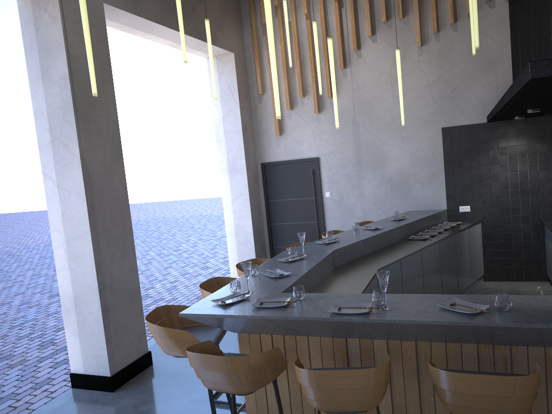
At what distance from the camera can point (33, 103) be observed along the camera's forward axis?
4.55 meters

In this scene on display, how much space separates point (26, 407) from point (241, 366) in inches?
126

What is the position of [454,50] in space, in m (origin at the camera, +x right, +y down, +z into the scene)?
(2.54, -2.22, 6.80)

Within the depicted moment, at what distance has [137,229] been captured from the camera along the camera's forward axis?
61.9ft

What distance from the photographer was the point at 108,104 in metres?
4.81

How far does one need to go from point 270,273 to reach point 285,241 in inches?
158

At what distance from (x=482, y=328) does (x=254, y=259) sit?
291cm

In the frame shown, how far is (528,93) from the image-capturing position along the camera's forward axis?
288 cm

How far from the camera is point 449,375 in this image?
2129mm

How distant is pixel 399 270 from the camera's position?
16.4ft

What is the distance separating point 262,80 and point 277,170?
1.51m

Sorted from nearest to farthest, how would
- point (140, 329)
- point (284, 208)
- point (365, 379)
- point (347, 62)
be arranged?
point (365, 379) < point (140, 329) < point (347, 62) < point (284, 208)

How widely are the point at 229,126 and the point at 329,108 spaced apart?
1.64 m

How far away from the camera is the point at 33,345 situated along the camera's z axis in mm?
6384

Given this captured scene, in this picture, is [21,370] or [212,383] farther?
[21,370]

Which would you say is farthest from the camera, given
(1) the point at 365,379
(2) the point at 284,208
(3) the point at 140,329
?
(2) the point at 284,208

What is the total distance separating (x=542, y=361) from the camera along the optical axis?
2618mm

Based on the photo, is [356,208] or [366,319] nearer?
[366,319]

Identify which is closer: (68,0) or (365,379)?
(365,379)

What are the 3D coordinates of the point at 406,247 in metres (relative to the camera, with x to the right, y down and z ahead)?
(1.51, 0.46, 5.52)

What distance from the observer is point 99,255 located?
4.59 m

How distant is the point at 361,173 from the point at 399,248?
225cm

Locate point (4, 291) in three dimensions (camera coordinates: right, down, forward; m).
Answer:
(-5.64, 1.76, 9.91)
